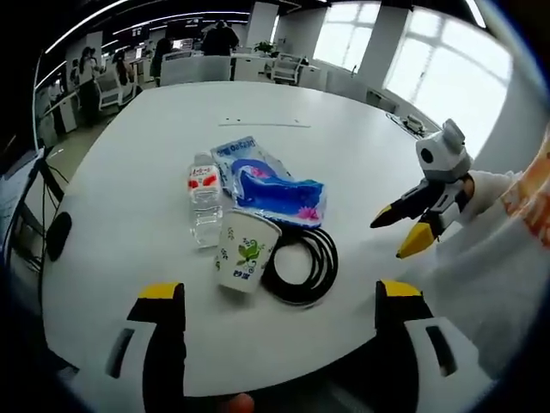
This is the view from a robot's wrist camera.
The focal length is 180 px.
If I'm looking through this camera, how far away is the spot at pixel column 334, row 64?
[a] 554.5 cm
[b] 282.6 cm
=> [b] 282.6 cm
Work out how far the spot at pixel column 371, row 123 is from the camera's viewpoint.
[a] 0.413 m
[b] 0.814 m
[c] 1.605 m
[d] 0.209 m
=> [b] 0.814 m
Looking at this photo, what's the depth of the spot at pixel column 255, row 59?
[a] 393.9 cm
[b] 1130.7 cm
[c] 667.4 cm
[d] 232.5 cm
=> [d] 232.5 cm
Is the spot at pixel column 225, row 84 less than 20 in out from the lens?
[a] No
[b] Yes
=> [a] No
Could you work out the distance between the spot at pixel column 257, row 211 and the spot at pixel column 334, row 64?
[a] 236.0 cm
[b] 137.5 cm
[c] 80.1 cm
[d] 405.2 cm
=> [d] 405.2 cm
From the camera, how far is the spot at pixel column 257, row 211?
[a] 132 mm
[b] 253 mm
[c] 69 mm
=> [b] 253 mm
